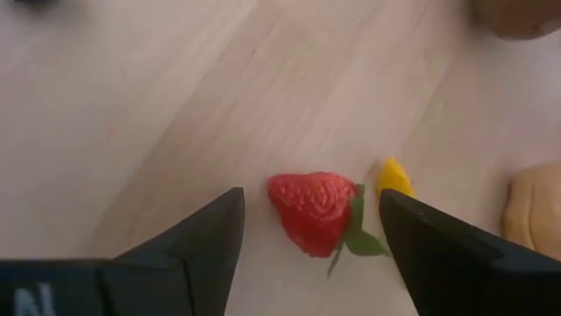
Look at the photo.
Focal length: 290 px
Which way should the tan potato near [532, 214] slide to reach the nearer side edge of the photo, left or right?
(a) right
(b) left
a
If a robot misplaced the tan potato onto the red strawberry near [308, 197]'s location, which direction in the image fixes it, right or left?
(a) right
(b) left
a
